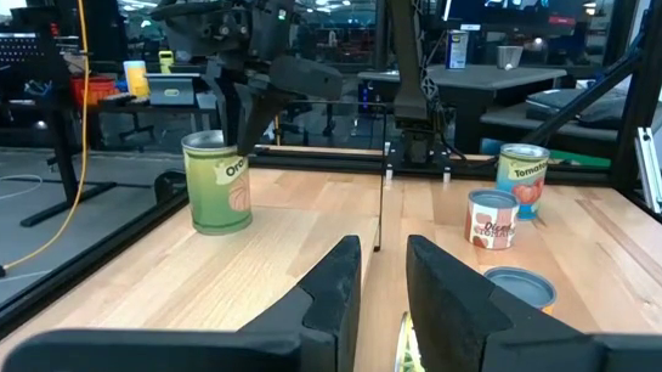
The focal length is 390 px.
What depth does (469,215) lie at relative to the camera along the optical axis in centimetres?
50.1

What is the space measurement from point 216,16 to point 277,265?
8.74 inches

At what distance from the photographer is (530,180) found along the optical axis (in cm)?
54.1

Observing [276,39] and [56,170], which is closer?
[276,39]

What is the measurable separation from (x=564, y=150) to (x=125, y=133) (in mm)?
3860

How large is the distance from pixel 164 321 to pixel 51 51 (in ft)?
7.12

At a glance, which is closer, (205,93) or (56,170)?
(205,93)

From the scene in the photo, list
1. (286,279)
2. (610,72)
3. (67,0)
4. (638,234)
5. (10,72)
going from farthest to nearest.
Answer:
(67,0)
(10,72)
(610,72)
(638,234)
(286,279)

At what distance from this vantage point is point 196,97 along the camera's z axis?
201.4 cm

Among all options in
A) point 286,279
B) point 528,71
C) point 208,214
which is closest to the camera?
point 286,279

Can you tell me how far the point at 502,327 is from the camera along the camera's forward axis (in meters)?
0.06

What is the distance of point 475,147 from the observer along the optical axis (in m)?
1.03

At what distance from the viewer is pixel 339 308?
0.07 meters

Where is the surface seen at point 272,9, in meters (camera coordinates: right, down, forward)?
(-0.053, -0.160, 0.354)

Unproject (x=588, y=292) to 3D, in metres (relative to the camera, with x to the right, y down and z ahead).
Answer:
(0.270, 0.112, 0.402)

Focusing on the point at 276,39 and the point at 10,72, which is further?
the point at 10,72

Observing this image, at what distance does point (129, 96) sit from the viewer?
204.8 cm

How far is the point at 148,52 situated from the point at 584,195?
12.677 ft

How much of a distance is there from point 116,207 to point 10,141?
2.12 m

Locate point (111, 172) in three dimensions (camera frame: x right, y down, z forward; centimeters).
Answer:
(-191.2, -12.2, 347.0)

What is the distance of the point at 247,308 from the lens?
1.019 feet

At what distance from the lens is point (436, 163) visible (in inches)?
29.45

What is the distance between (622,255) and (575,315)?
0.550 ft
